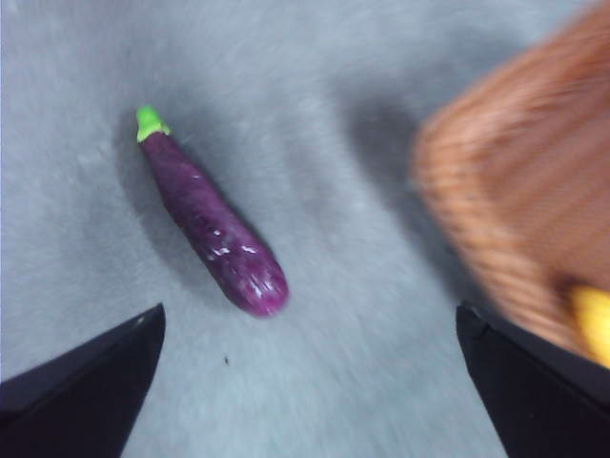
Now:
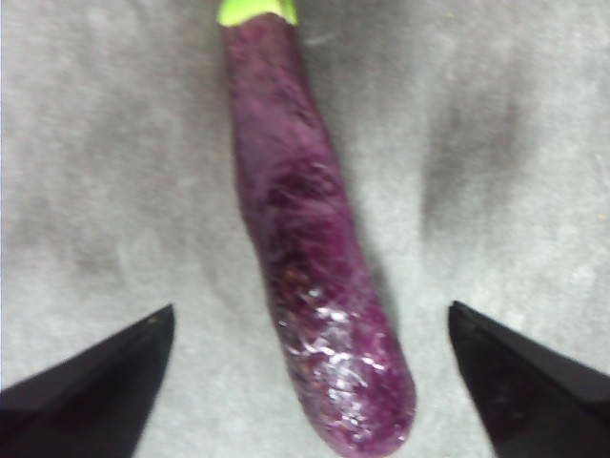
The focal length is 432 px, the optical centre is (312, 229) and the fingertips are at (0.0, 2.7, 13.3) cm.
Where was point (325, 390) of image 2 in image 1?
[233, 271]
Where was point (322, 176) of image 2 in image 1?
[198, 180]
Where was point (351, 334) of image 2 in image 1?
[235, 239]
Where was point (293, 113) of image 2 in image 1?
[178, 161]
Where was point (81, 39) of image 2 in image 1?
[77, 170]
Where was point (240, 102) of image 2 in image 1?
[155, 165]
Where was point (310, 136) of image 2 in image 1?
[188, 167]
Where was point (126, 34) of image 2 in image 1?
[97, 162]
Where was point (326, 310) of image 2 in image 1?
[217, 231]
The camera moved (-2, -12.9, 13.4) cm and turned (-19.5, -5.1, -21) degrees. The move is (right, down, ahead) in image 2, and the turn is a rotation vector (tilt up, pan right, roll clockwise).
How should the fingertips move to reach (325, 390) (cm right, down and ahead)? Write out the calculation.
Same point in image 1: (233, 271)
Lens distortion: small
Without the rotation = (233, 271) rotated by (19.5, 5.1, 21) degrees = (287, 100)
Parallax in y = 100 - 390 = -290 px
Pixels from centre = 100 - 229 = -129 px
Depth = (focal length · move down - pixels from centre · move ahead) / parallax = (432 · (-12.9) - (-129) · 13.4) / (-290) = (-5572.8 - (-1728.6)) / (-290) = -3844.2 / (-290) = 13.3 cm
Right of the camera = (x - centre x) · depth / focal length = (325 - 312) · 13.3 / 432 = 0.4 cm
Down from the camera = (y - centre y) · depth / focal length = (390 - 229) · 13.3 / 432 = 5.0 cm
From the fingertips = (right, down, depth) - fingertips = (0.4, 5.0, 13.3) - (0.0, 2.7, 13.3) = (0.4, 2.3, 0.0) cm
Between the fingers? no
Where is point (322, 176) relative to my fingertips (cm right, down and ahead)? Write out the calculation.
Same point in image 1: (198, 180)
Lens distortion: small
Without the rotation = (198, 180) rotated by (19.5, 5.1, 21) degrees = (283, -12)
Parallax in y = -12 - 176 = -188 px
Pixels from centre = -12 - 229 = -241 px
Depth = (focal length · move down - pixels from centre · move ahead) / parallax = (432 · (-12.9) - (-241) · 13.4) / (-188) = (-5572.8 - (-3229.4)) / (-188) = -2343.4 / (-188) = 12.5 cm
Right of the camera = (x - centre x) · depth / focal length = (322 - 312) · 12.5 / 432 = 0.3 cm
Down from the camera = (y - centre y) · depth / focal length = (176 - 229) · 12.5 / 432 = -1.5 cm
From the fingertips = (right, down, depth) - fingertips = (0.3, -1.5, 12.5) - (0.0, 2.7, 13.3) = (0.3, -4.2, -0.8) cm
Between the fingers? no
